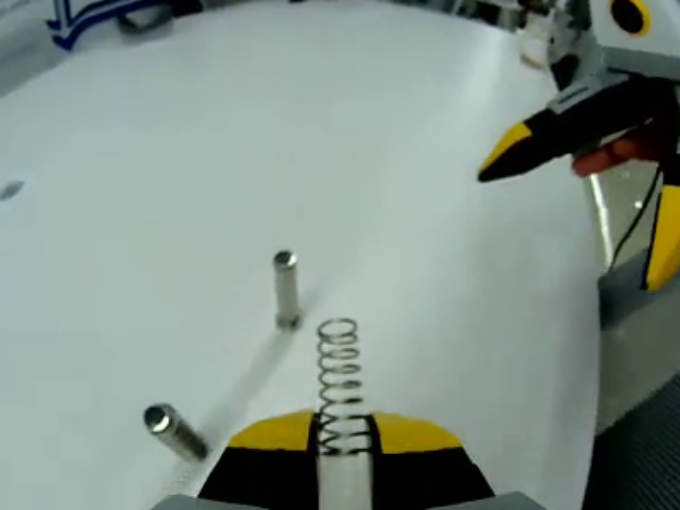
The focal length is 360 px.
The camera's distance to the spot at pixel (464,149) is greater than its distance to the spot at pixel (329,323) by 0.166 m.
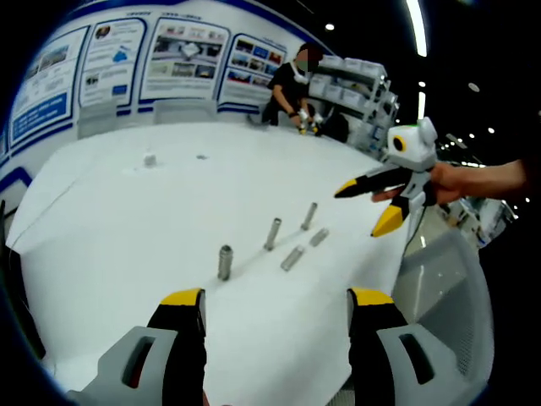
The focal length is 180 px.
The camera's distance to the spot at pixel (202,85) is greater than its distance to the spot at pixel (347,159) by 0.621 m.
